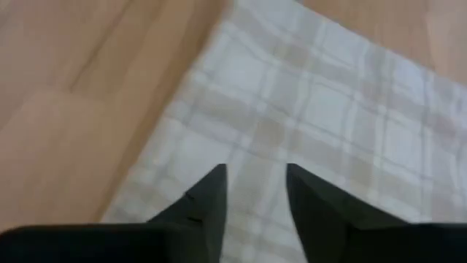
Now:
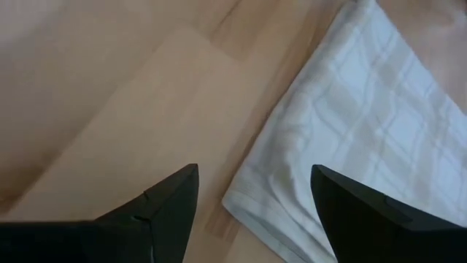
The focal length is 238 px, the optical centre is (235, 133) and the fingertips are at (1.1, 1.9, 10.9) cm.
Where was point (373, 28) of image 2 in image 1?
[256, 13]
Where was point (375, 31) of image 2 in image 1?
[261, 15]
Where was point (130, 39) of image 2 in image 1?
out of view
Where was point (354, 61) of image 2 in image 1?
[242, 57]
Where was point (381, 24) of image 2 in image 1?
[269, 5]
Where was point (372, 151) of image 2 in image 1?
[279, 147]
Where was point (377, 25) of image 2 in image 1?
[262, 9]
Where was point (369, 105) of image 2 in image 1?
[266, 99]
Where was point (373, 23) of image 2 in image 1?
[255, 9]
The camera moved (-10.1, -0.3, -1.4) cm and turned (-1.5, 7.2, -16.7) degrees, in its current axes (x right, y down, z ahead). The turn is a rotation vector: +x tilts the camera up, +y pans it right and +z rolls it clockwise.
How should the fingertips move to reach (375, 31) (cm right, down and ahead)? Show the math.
Match in image 1: (261, 15)
Lens distortion: small
With the camera's turn undone = (261, 15) rotated by (1.5, -7.2, 16.7) degrees = (265, 17)
Disparity in x = 265 - 375 = -110 px
Pixels from centre = 265 - 235 = 30 px
Depth = (focal length * move right - pixels from centre * move ahead) / disparity = (238 * (-10.1) - 30 * (-1.4)) / (-110) = (-2403.8 - (-42)) / (-110) = -2361.8 / (-110) = 21.5 cm
Right of the camera ~ 12.8 cm
Down from the camera ~ -9.3 cm
From the fingertips = (right, down, depth) - fingertips = (12.8, -9.3, 21.5) - (1.1, 1.9, 10.9) = (11.7, -11.2, 10.6) cm
If I closed now, would that point be between the fingertips? no
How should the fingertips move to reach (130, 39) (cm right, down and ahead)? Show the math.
Match in image 1: out of view, so can't triangulate
Depth ~ 12.7 cm
Right of the camera = (x - centre x) * depth / focal length = (130 - 235) * 12.7 / 238 = -5.6 cm
Down from the camera = (y - centre y) * depth / focal length = (39 - 133) * 12.7 / 238 = -5.0 cm
From the fingertips = (right, down, depth) - fingertips = (-5.6, -5.0, 12.7) - (1.1, 1.9, 10.9) = (-6.7, -6.9, 1.8) cm
If I closed now, would that point be between the fingertips? no
